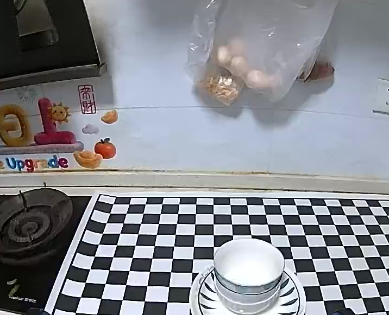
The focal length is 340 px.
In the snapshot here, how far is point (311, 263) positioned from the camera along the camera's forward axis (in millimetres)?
666

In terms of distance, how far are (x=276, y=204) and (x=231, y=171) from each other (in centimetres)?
15.2

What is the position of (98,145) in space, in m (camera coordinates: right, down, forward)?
(-0.265, -0.039, 0.902)

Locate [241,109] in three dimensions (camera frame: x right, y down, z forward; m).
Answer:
(0.118, -0.123, 0.825)

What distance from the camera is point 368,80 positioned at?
2.450 feet

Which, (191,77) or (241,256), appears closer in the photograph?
(241,256)

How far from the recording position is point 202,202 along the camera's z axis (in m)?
0.868

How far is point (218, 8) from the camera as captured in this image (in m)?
0.630

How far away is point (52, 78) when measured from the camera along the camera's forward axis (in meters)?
0.714

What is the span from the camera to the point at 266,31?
0.662m

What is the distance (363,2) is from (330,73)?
0.201m

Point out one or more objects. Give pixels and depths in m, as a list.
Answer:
- checkered cloth (350,247): 0.703 m
- gas hob (24,225): 0.761 m

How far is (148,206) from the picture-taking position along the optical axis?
0.857 metres

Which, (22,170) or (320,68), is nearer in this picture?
(320,68)

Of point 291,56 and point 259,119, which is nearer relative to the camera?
point 291,56

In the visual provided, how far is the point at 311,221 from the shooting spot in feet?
2.602

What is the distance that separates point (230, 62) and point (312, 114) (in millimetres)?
266

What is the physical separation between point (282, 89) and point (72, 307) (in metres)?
0.633
